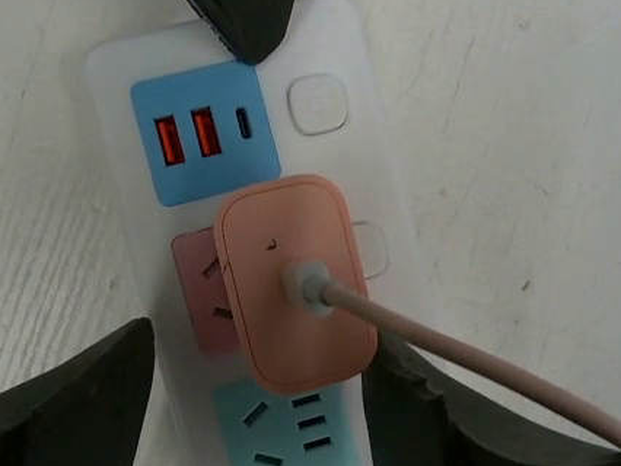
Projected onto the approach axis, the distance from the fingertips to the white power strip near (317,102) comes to 5.0 centimeters.
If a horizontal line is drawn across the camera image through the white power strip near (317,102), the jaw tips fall below it.
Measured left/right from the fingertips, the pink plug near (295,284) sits 0.9 centimeters right.
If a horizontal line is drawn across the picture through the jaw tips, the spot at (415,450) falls below it.
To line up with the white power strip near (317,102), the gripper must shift right.
